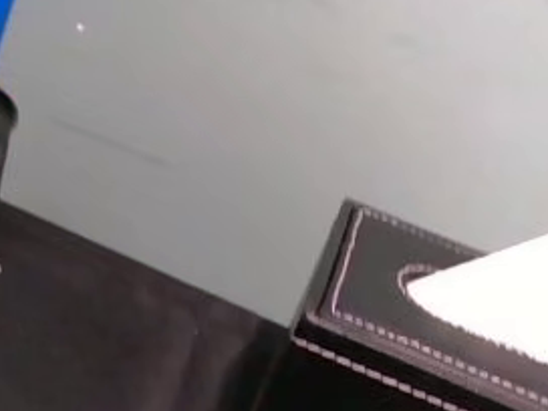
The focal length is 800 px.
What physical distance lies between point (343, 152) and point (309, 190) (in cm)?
4.5

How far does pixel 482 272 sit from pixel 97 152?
0.490m

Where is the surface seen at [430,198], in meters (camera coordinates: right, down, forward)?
(0.126, -0.005, 0.675)

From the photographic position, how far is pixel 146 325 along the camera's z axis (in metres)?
0.396

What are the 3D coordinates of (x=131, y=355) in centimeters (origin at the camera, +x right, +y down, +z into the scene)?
(-6.8, 7.1, 36.9)

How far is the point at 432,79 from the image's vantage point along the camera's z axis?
644 mm

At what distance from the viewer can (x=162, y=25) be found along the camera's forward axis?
0.679 meters

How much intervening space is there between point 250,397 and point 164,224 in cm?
38.4

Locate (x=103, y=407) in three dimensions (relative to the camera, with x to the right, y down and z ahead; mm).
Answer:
(-72, 86, 328)

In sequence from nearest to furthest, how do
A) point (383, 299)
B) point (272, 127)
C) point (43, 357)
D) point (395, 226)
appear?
1. point (383, 299)
2. point (43, 357)
3. point (395, 226)
4. point (272, 127)

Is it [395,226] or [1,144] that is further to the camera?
[395,226]

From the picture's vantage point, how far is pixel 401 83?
25.62 inches

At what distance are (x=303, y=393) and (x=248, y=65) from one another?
43.7 cm

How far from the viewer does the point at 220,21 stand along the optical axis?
0.667m

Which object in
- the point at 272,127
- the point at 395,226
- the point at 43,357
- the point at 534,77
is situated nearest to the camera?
the point at 43,357

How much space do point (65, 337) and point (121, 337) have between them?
0.029 metres

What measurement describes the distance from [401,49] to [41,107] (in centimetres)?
33.0

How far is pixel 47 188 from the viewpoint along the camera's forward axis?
75.8cm

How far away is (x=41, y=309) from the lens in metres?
0.375

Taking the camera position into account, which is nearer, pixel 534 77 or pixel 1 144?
pixel 1 144

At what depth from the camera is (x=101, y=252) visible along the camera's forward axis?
1.455 ft

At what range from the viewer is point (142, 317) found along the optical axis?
40.0cm

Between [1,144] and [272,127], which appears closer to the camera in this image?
[1,144]
